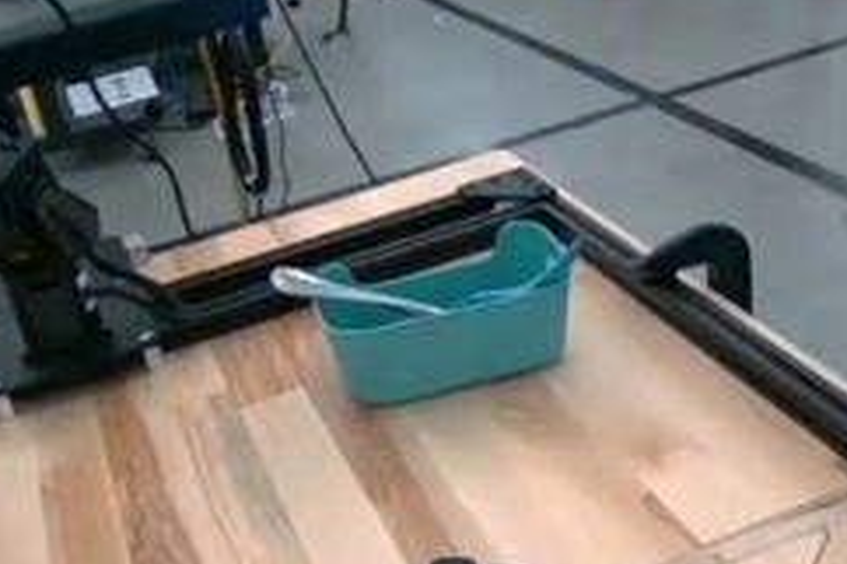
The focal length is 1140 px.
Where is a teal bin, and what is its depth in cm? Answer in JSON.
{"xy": [414, 359], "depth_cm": 68.0}
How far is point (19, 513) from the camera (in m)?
0.677
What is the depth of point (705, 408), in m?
0.640
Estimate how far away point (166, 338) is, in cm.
80.7
